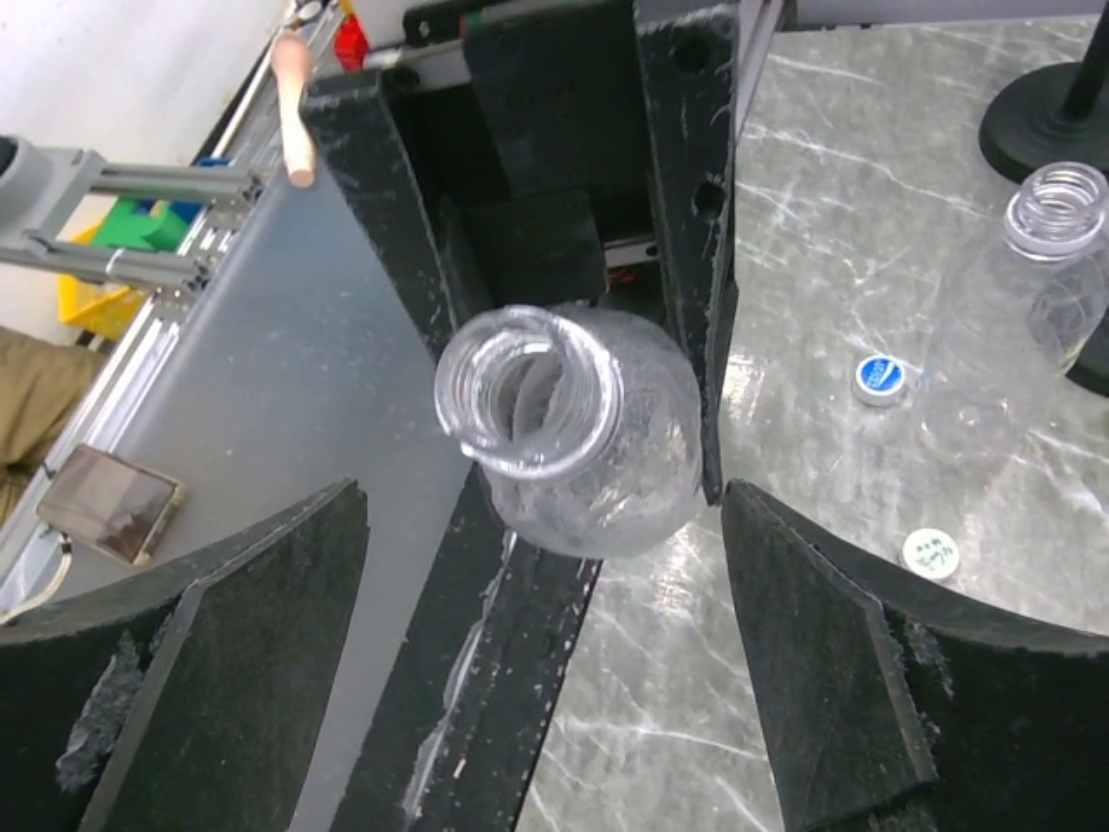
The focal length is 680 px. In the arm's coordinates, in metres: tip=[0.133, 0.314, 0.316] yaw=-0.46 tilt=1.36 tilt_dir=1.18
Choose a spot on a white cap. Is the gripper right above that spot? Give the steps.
White cap: pixel (929, 553)
Where the gripper would land: (542, 496)
Offset right in the picture ~ 0.131 m
Offset up in the picture ~ 0.054 m, ignoring height (the point only appears below the landing spot because of the viewpoint)
Picture right, in the arm's axes = (cos(yaw), sin(yaw)) = (cos(-0.46), sin(-0.46)) = (0.896, -0.444)
Picture up, in the arm's axes = (-sin(yaw), cos(yaw)) = (0.444, 0.896)
Move = offset right * picture right + offset up * picture up = 0.131 * (0.896, -0.444) + 0.054 * (0.444, 0.896) = (0.141, -0.010) m
Goal = tip + move = (0.133, 0.314) + (0.141, -0.010) = (0.274, 0.304) m
Length of the move = sqrt(0.141**2 + (-0.010)**2) = 0.141 m
Lined up (within 0.02 m)? 0.141 >= 0.02, so no
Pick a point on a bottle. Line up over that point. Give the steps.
Bottle: pixel (572, 399)
Where the gripper would land: (542, 496)
Offset right in the picture ~ 0.016 m
Offset up in the picture ~ 0.006 m
Picture right, in the arm's axes = (cos(yaw), sin(yaw)) = (cos(-0.46), sin(-0.46)) = (0.896, -0.444)
Picture up, in the arm's axes = (-sin(yaw), cos(yaw)) = (0.444, 0.896)
Move = offset right * picture right + offset up * picture up = 0.016 * (0.896, -0.444) + 0.006 * (0.444, 0.896) = (0.017, -0.002) m
Goal = tip + move = (0.133, 0.314) + (0.017, -0.002) = (0.150, 0.312) m
Length of the move = sqrt(0.017**2 + (-0.002)**2) = 0.017 m
Lined up before the move (within 0.02 m)? 0.017 < 0.02, so yes
